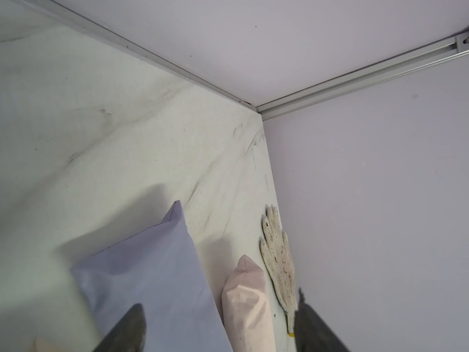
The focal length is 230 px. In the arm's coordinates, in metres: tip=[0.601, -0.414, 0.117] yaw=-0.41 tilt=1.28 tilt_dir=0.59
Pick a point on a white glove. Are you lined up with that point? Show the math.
White glove: at (278, 255)
Where the gripper would land if lowered vertically: (103, 316)
Offset right in the picture ≈ 0.335 m
Offset up in the picture ≈ 0.090 m
Picture right, in the arm's axes = (cos(yaw), sin(yaw)) = (cos(-0.41), sin(-0.41)) = (0.917, -0.399)
Picture up, in the arm's axes = (-sin(yaw), cos(yaw)) = (0.399, 0.917)
Move = offset right × picture right + offset up × picture up = 0.335 × (0.917, -0.399) + 0.090 × (0.399, 0.917) = (0.343, -0.051) m
New position = tip + move = (0.601, -0.414) + (0.343, -0.051) = (0.944, -0.465) m
Distance to move = √(0.343² + (-0.051)²) = 0.347 m
Lined up (within 0.02 m)? 0.347 ≥ 0.02, so no
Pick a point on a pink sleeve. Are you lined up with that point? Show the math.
Pink sleeve: at (248, 303)
Where the gripper would land if lowered vertically: (103, 316)
Offset right in the picture ≈ 0.126 m
Offset up in the picture ≈ 0.009 m
Picture right, in the arm's axes = (cos(yaw), sin(yaw)) = (cos(-0.41), sin(-0.41)) = (0.917, -0.399)
Picture up, in the arm's axes = (-sin(yaw), cos(yaw)) = (0.399, 0.917)
Move = offset right × picture right + offset up × picture up = 0.126 × (0.917, -0.399) + 0.009 × (0.399, 0.917) = (0.119, -0.042) m
New position = tip + move = (0.601, -0.414) + (0.119, -0.042) = (0.720, -0.456) m
Distance to move = √(0.119² + (-0.042)²) = 0.126 m
Lined up (within 0.02 m)? 0.126 ≥ 0.02, so no
